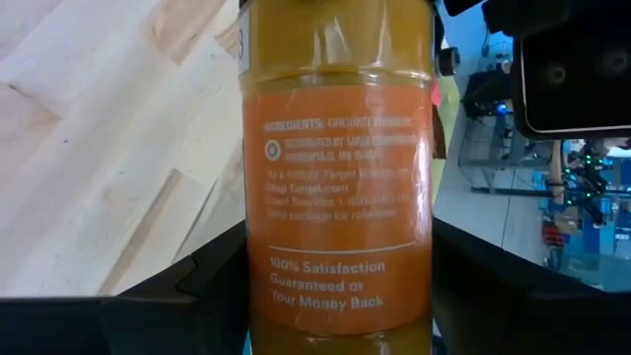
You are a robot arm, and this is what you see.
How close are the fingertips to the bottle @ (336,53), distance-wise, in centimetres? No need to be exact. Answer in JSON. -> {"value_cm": 6}
